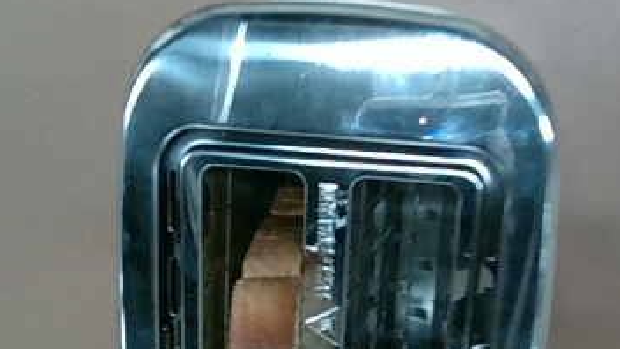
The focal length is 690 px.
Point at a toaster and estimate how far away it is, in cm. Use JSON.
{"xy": [400, 120], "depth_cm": 22.1}
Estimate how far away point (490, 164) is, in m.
0.224
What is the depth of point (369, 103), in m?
0.220
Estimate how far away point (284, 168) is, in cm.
22.9
